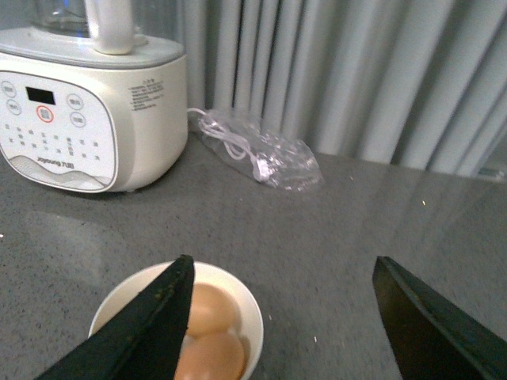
Which direction, left or right, aligns the end effector with the bowl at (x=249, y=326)?
left

Test item: indicate whether the egg at (x=214, y=356) is located left or right of the gripper.
left

Along the approach direction, how far is the egg at (x=214, y=356) past the fingertips (cm)? No need to be exact.
around 5 cm

How far is the bowl from me, looking through this camera (cm)? No need to be exact.
around 24 cm

